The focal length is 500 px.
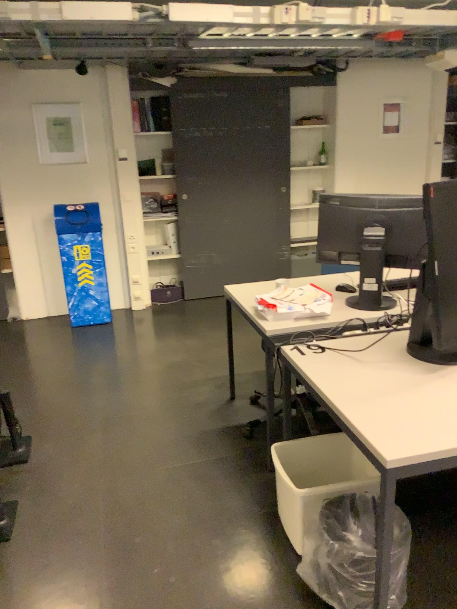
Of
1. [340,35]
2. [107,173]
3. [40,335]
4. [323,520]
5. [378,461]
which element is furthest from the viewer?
[107,173]

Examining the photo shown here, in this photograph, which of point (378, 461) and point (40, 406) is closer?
point (378, 461)

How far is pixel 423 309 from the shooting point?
1.78m

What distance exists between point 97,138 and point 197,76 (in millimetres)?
1087

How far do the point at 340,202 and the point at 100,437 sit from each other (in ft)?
5.86

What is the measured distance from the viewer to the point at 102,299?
4.48 meters

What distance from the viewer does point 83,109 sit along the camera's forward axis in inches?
175

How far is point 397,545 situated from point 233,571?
0.62 meters

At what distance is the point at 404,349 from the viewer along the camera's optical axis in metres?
1.92

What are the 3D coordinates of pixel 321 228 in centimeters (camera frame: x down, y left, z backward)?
(-35, -47, -254)

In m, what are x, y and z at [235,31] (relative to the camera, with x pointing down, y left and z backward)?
(-1.55, -0.05, -2.93)

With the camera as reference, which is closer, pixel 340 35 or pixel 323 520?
pixel 323 520

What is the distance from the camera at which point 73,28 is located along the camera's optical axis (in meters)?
2.77

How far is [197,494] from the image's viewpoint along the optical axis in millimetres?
2279

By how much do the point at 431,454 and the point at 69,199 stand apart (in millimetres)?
4123

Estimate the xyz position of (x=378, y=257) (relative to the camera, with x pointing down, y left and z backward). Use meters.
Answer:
(-0.19, -0.71, -2.37)

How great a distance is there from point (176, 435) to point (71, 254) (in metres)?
2.30

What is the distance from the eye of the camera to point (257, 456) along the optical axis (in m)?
2.55

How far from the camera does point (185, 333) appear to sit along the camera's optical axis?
4312 millimetres

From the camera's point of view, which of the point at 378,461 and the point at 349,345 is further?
the point at 349,345

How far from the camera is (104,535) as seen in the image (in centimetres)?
207

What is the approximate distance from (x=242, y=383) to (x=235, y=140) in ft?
8.50

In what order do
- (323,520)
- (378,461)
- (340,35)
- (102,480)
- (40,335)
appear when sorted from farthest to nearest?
(40,335)
(340,35)
(102,480)
(323,520)
(378,461)
